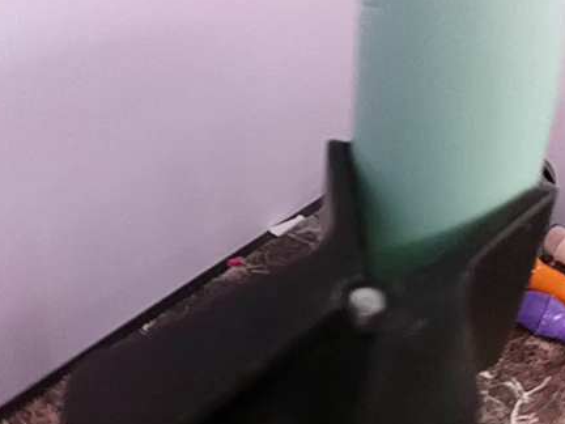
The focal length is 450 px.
the point at (352, 17) z distance from camera: 64.0 centimeters
sensor-to-point at (521, 378) distance: 39.7 centimeters
less depth (the point at (230, 87) vs the point at (538, 4)): the point at (538, 4)
depth reading for the point at (41, 364): 40.0 centimeters
camera-to-point at (500, 153) distance: 8.2 centimeters
the point at (302, 119) z distance from camera: 62.8 centimeters
range the point at (352, 17) to the point at (41, 364): 62.3 centimeters
